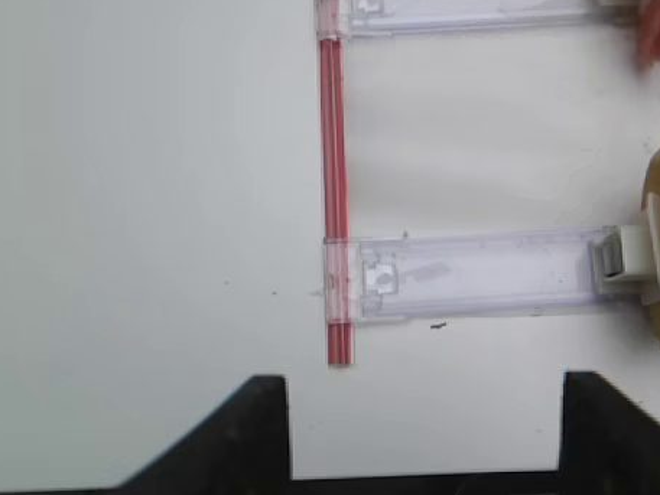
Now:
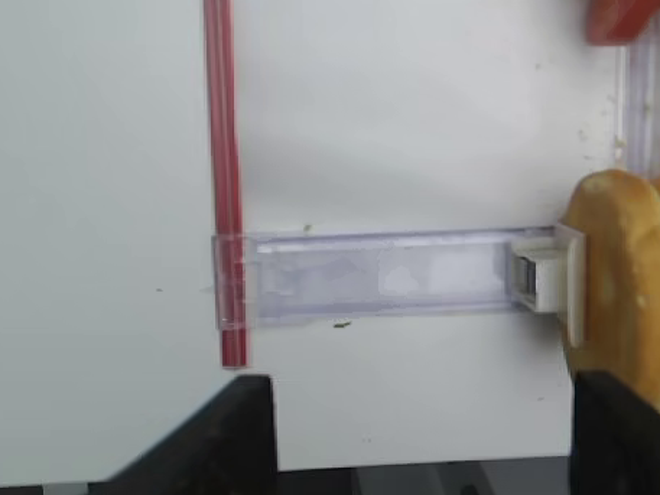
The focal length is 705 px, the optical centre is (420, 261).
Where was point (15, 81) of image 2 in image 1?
[169, 124]
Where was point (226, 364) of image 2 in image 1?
[331, 362]
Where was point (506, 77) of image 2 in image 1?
[573, 102]
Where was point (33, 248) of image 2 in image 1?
[169, 260]
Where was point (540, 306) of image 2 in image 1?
[628, 269]
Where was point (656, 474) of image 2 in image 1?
on the gripper
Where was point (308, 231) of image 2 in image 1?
[406, 237]
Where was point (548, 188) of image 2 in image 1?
[621, 194]
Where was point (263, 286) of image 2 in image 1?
[366, 289]
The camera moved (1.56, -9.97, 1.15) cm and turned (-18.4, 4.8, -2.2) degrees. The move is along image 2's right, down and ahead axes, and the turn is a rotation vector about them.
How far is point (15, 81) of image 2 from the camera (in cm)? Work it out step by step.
Match in image 1: (169, 124)
Lens distortion: small
Corrected for the turn = (169, 124) rotated by (18.4, -4.8, 2.2) degrees = (72, -160)
Shift in y = -160 − 81 = -241 px
Pixels from centre = -160 − 261 = -421 px
Depth = (focal length × move down − pixels from centre × move ahead) ÷ shift = (705 × (-9.97) − (-421) × 1.15) ÷ (-241) = (-7028.85 − (-484.15)) ÷ (-241) = -6544.7 ÷ (-241) = 27.2 cm
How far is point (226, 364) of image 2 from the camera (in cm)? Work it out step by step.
Match in image 1: (331, 362)
Lens distortion: small
Corrected for the turn = (331, 362) rotated by (18.4, -4.8, 2.2) degrees = (269, 129)
Shift in y = 129 − 364 = -235 px
Pixels from centre = 129 − 261 = -132 px
Depth = (focal length × move down − pixels from centre × move ahead) ÷ shift = (705 × (-9.97) − (-132) × 1.15) ÷ (-235) = (-7028.85 − (-151.8)) ÷ (-235) = -6877.05 ÷ (-235) = 29.3 cm
